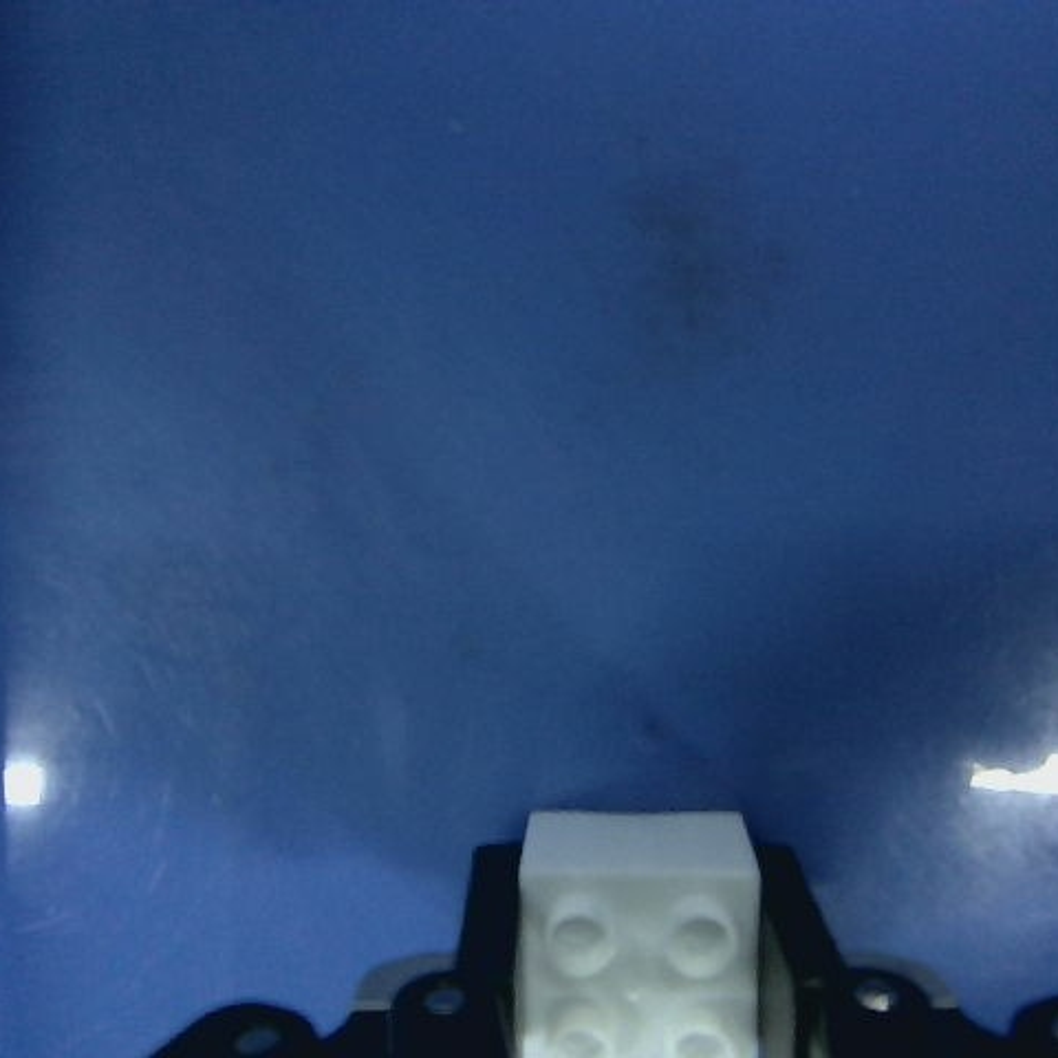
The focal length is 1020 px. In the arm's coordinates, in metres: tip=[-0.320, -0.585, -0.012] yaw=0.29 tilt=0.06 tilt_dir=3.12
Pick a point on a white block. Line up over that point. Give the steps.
White block: pixel (640, 926)
Where the gripper would land: (642, 899)
Error right in the picture ≈ 0.000 m
Error up in the picture ≈ 0.009 m (measured parallel to the ground, though from here the point appears below the landing spot)
Picture right, in the arm's axes = (cos(yaw), sin(yaw)) = (cos(0.29), sin(0.29)) = (0.958, 0.286)
Picture up, in the arm's axes = (-sin(yaw), cos(yaw)) = (-0.286, 0.958)
Move = error right · picture right + error up · picture up = 0.000 · (0.958, 0.286) + 0.009 · (-0.286, 0.958) = (-0.003, 0.009) m
Goal = tip + move = (-0.320, -0.585) + (-0.003, 0.009) = (-0.323, -0.576) m
Distance to move = √((-0.003)² + 0.009²) = 0.009 m
Lined up before the move (within 0.02 m)? 0.009 < 0.02, so yes
